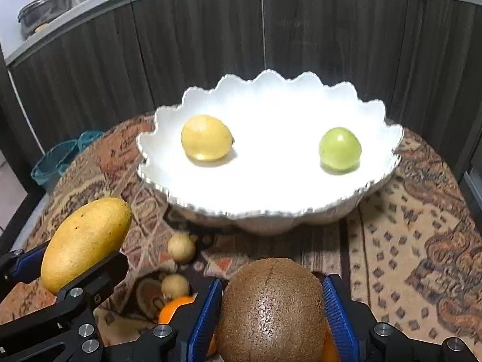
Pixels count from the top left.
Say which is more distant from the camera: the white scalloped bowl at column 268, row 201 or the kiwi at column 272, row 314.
white scalloped bowl

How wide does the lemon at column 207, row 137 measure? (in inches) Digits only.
2.3

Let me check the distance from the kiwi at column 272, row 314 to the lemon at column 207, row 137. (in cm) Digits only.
22.5

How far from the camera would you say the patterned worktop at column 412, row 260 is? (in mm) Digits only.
210

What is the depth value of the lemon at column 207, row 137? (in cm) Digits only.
27.2

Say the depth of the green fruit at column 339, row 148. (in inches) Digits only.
10.0

